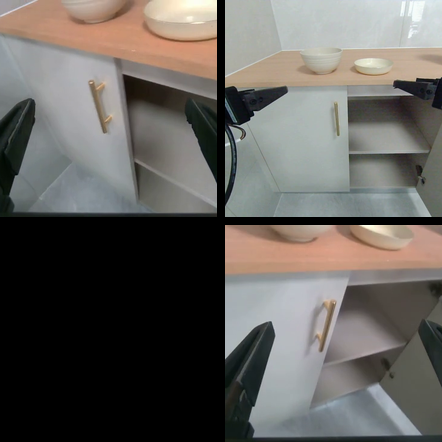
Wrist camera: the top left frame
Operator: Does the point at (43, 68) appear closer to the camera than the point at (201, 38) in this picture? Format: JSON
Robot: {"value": false}
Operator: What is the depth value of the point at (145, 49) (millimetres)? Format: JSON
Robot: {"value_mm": 271}
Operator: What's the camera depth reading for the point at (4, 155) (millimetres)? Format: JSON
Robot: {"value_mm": 76}
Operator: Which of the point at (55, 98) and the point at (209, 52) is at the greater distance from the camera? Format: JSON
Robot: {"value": "point at (55, 98)"}
